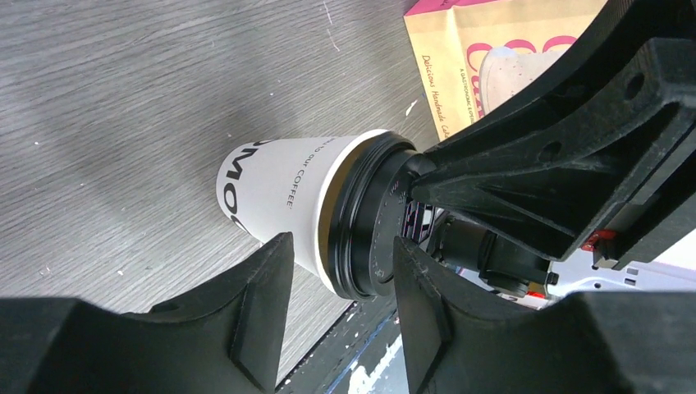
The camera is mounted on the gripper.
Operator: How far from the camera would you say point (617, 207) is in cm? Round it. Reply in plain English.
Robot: Close to 13 cm.
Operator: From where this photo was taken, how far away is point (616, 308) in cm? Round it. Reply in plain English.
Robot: About 3 cm.
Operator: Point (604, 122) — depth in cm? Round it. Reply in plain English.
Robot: The camera is 11 cm from point (604, 122).
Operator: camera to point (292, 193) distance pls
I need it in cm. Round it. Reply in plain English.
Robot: Roughly 17 cm from the viewpoint.
